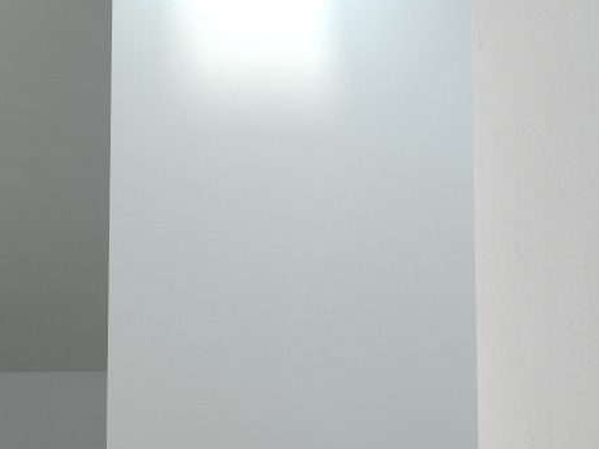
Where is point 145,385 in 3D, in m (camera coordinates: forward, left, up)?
(4.73, 0.62, -0.65)

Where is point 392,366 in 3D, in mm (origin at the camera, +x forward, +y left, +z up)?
(4887, -387, -590)

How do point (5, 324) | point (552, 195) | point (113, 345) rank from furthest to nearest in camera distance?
point (5, 324)
point (113, 345)
point (552, 195)

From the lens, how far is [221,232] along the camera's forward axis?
15.8 ft

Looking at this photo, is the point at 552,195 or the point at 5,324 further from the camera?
the point at 5,324

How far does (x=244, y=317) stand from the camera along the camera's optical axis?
4.80 metres

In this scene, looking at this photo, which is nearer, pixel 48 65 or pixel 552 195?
pixel 552 195

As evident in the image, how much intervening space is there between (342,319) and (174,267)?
73 cm

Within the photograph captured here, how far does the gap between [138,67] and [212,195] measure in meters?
0.61

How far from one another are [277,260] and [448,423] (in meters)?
0.99

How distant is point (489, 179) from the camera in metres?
1.98

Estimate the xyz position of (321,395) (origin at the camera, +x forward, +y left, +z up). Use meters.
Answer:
(4.84, -0.09, -0.70)

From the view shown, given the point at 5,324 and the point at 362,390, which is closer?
the point at 362,390

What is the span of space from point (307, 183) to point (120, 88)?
2.85ft

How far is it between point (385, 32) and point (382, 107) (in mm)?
324

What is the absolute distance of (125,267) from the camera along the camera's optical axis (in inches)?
187

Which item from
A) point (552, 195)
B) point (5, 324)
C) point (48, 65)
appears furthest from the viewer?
point (5, 324)

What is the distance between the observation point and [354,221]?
16.1 ft

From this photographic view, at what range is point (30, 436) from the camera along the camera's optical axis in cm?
958

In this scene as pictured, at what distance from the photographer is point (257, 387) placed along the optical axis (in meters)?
4.79

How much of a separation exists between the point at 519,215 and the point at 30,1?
537 centimetres

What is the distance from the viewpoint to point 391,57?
4969 millimetres

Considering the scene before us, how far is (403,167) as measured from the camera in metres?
4.95
